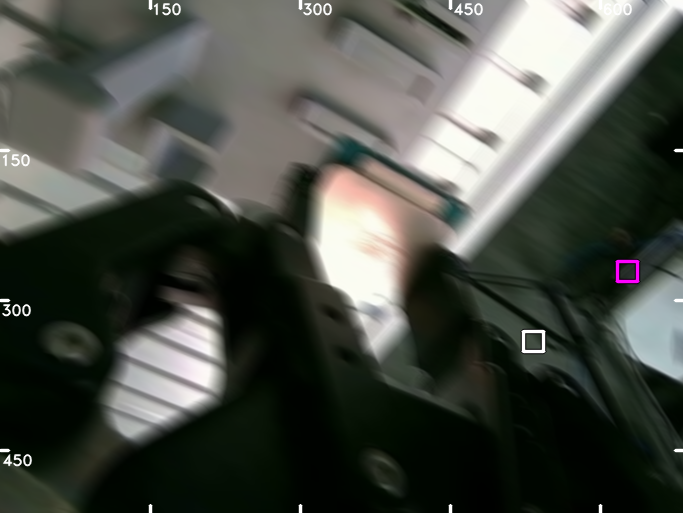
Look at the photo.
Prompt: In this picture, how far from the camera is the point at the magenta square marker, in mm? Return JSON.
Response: {"result_mm": 1079}

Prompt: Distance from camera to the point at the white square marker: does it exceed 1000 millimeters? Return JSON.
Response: {"result": true}

